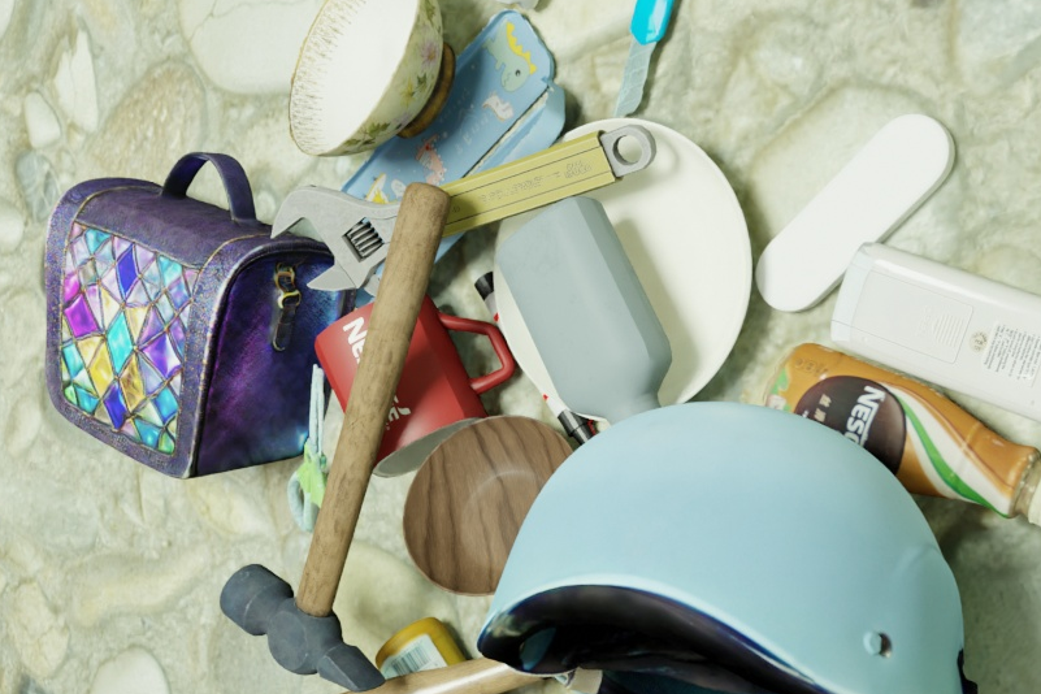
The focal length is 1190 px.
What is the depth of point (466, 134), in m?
0.784
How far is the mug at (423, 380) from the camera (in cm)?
79.7
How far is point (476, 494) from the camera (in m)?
0.726
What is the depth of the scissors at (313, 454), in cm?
85.3
